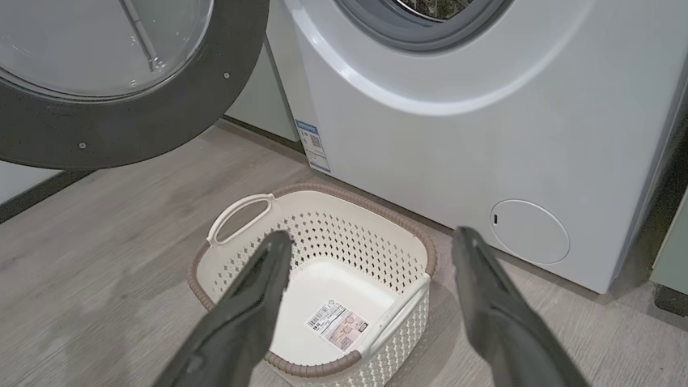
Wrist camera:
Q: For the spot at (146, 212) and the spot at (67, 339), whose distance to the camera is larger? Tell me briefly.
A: The spot at (146, 212) is the more distant one.
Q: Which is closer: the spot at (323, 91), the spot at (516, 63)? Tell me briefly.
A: I'd say the spot at (516, 63).
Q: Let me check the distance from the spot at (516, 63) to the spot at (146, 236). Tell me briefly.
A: approx 78.2 cm
